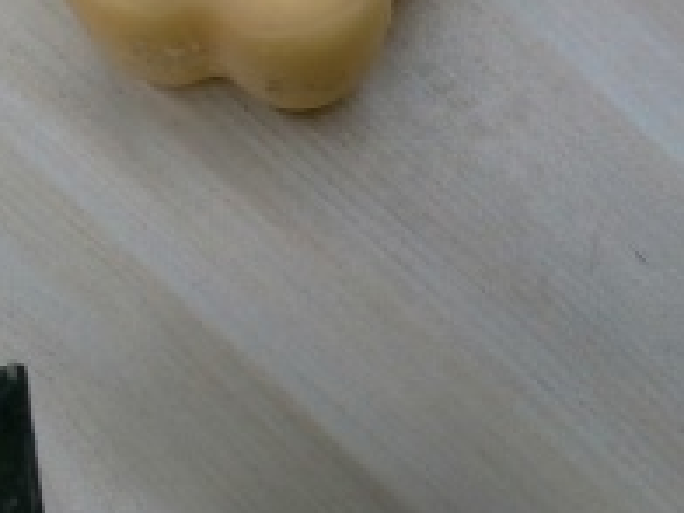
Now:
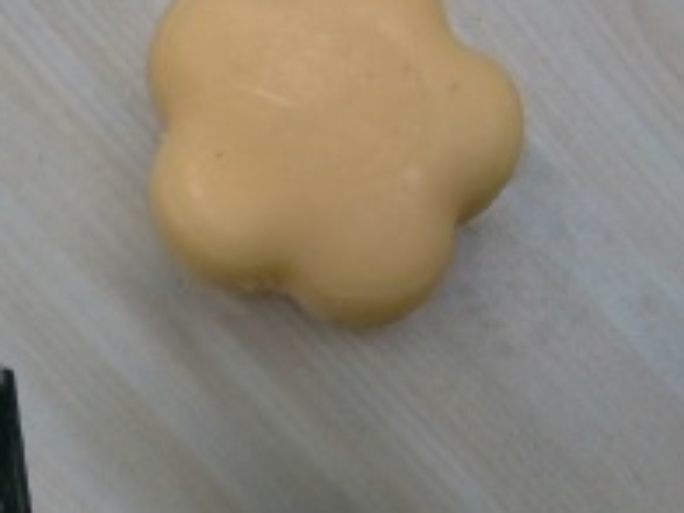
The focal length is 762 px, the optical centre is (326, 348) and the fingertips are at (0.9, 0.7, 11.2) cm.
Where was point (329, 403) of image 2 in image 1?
[291, 202]
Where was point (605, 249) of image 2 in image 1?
[582, 10]
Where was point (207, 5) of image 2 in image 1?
out of view
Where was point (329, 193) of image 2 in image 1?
out of view
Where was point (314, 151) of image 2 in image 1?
out of view
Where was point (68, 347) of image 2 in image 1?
[8, 170]
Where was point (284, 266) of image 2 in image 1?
[201, 14]
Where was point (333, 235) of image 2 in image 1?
out of view
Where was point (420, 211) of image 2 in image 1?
out of view
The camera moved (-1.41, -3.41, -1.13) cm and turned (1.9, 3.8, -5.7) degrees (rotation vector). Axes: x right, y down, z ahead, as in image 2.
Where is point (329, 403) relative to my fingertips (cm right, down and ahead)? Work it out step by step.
Match in image 1: (291, 202)
Lens distortion: small
Without the rotation = (291, 202) rotated by (-1.9, -3.8, 5.7) degrees = (254, 222)
Shift in y = 222 - 403 = -181 px
Pixels from centre = 222 - 348 = -126 px
Depth = (focal length * move down - pixels from centre * move ahead) / shift = (762 * (-3.41) - (-126) * (-1.13)) / (-181) = (-2598.42 - 142.38) / (-181) = -2740.8 / (-181) = 15.1 cm
Right of the camera = (x - centre x) * depth / focal length = (329 - 326) * 15.1 / 762 = 0.1 cm
Down from the camera = (y - centre y) * depth / focal length = (403 - 348) * 15.1 / 762 = 1.1 cm
From the fingertips = (right, down, depth) - fingertips = (0.1, 1.1, 15.1) - (0.9, 0.7, 11.2) = (-0.8, 0.4, 3.9) cm
If I closed now, would that point be between the fingertips? no
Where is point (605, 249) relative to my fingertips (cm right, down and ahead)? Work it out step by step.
Match in image 1: (582, 10)
Lens distortion: small
Without the rotation = (582, 10) rotated by (-1.9, -3.8, 5.7) degrees = (554, 70)
Shift in y = 70 - 249 = -179 px
Pixels from centre = 70 - 348 = -278 px
Depth = (focal length * move down - pixels from centre * move ahead) / shift = (762 * (-3.41) - (-278) * (-1.13)) / (-179) = (-2598.42 - 314.14) / (-179) = -2912.56 / (-179) = 16.3 cm
Right of the camera = (x - centre x) * depth / focal length = (605 - 326) * 16.3 / 762 = 6.0 cm
Down from the camera = (y - centre y) * depth / focal length = (249 - 348) * 16.3 / 762 = -2.1 cm
From the fingertips = (right, down, depth) - fingertips = (6.0, -2.1, 16.3) - (0.9, 0.7, 11.2) = (5.1, -2.8, 5.1) cm
If I closed now, would that point be between the fingertips? no
